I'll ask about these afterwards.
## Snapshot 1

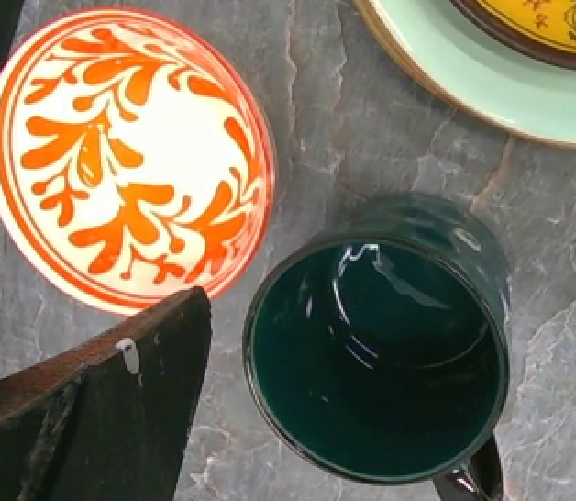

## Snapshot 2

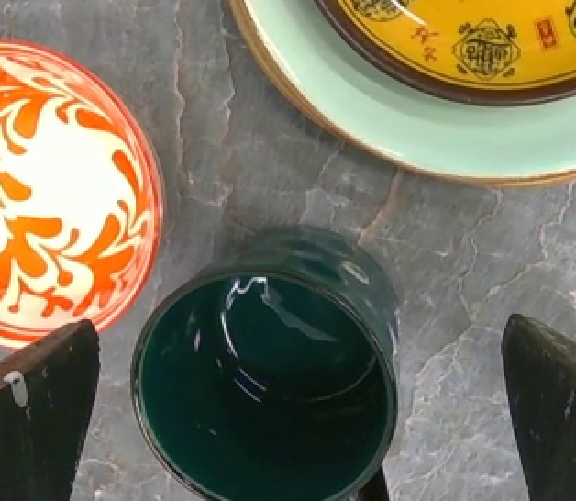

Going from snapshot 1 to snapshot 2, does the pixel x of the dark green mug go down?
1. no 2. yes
2.
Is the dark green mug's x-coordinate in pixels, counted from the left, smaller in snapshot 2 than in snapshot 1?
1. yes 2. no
1.
